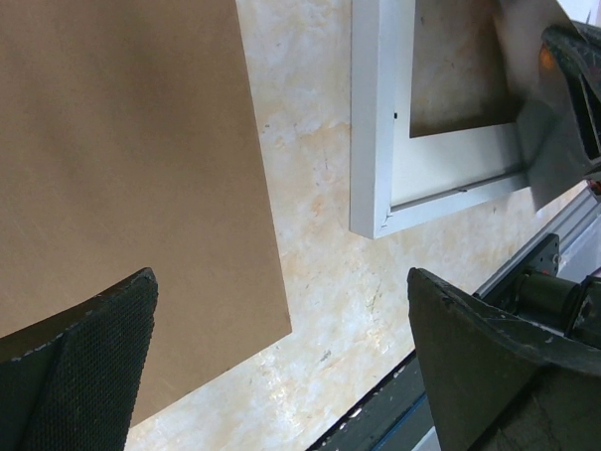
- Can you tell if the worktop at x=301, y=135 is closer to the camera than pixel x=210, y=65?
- no
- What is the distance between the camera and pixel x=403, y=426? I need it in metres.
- 0.460 metres
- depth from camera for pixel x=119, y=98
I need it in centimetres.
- 21.1 centimetres
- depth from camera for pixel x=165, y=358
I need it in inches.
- 10.4 inches
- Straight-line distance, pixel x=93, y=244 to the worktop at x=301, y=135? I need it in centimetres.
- 14.8 centimetres
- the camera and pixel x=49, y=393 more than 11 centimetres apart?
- no
